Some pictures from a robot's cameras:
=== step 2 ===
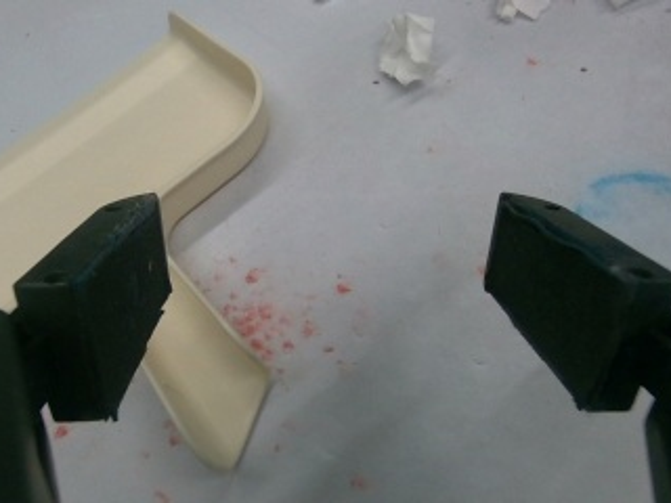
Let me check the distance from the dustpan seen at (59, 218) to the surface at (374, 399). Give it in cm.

14.6cm

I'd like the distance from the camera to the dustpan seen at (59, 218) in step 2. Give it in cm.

18.1cm

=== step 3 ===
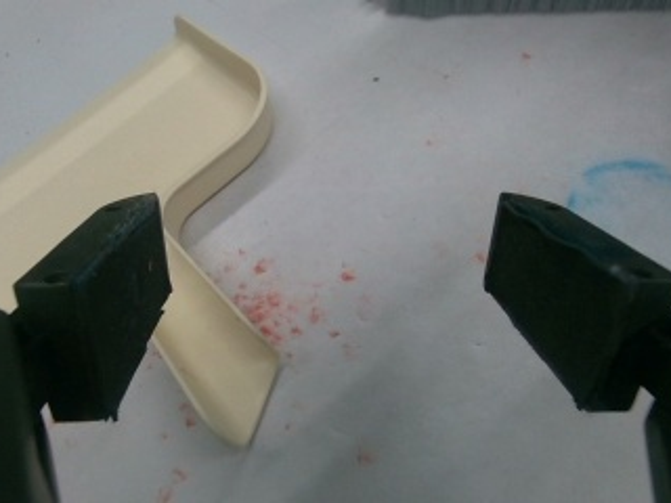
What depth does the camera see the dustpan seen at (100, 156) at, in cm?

20.5cm

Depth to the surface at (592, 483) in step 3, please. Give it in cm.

12.4cm

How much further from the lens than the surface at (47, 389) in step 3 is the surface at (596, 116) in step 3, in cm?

10.7cm

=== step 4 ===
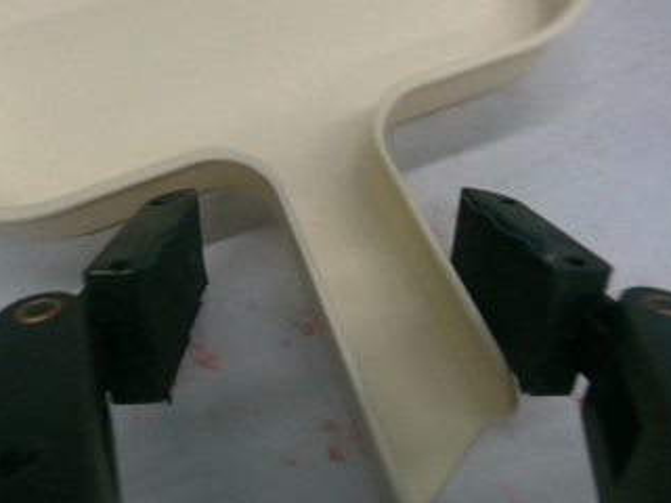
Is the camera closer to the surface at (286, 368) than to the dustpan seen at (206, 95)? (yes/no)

yes

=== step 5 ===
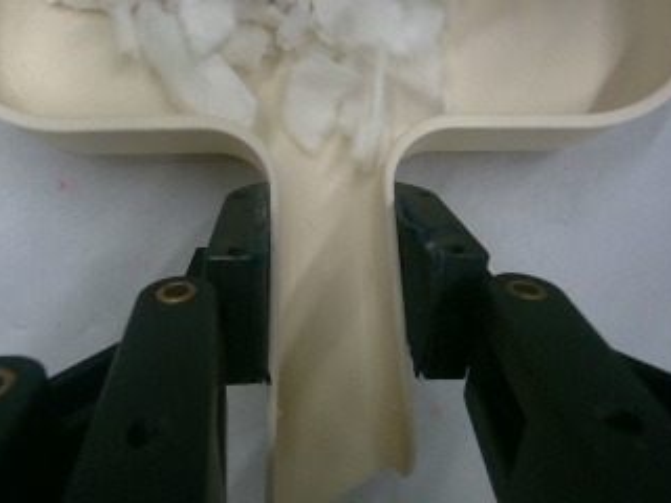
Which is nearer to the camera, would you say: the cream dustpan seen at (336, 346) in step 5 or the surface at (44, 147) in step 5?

the cream dustpan seen at (336, 346) in step 5

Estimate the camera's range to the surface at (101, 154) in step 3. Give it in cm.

20.5cm

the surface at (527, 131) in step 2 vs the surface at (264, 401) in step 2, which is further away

the surface at (527, 131) in step 2

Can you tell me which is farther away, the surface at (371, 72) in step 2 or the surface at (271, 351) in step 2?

the surface at (371, 72) in step 2

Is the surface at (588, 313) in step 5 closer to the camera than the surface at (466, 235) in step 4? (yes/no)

no

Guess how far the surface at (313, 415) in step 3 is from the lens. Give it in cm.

14.0cm

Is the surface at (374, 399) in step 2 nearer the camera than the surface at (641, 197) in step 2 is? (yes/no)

yes

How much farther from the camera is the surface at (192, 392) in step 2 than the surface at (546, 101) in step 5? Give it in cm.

2.8cm

